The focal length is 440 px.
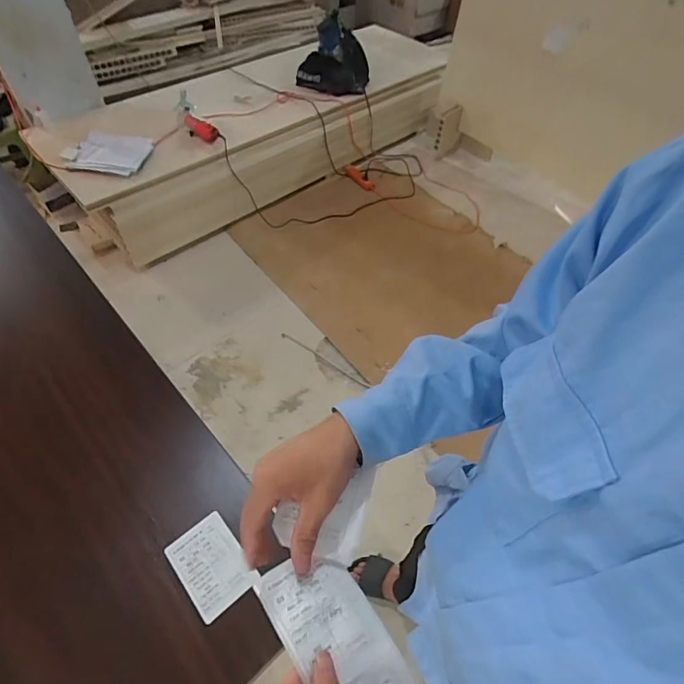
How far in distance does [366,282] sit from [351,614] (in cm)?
173.5

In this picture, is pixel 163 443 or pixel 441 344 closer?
pixel 441 344

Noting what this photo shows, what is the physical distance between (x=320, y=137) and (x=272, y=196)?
1.357 ft

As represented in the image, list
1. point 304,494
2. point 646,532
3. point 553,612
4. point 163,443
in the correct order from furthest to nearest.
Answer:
1. point 163,443
2. point 304,494
3. point 553,612
4. point 646,532

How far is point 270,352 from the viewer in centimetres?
180.7

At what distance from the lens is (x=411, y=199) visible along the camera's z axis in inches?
96.81

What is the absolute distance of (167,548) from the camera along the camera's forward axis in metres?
0.549

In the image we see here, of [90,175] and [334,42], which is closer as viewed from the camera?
[90,175]

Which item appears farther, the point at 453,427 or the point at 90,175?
the point at 90,175

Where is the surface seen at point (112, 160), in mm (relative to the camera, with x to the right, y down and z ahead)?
(-1109, -874, 2104)

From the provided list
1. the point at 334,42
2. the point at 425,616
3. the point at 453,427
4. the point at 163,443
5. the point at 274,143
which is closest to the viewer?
the point at 453,427

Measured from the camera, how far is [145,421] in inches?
25.78

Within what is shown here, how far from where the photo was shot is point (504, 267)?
212.5 cm

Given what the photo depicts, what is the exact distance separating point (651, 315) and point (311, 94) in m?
2.439

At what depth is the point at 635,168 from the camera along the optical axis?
27.7cm

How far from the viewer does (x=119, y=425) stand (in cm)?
65.9

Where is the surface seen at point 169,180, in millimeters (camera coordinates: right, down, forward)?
(-741, -694, 1873)

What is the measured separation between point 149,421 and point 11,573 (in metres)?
0.232

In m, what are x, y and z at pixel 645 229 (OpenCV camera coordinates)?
(0.181, -0.067, 0.259)

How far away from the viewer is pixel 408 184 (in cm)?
252.7

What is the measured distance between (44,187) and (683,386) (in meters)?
2.833

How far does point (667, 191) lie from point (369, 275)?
1816mm

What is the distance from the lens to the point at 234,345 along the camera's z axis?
1.792 metres
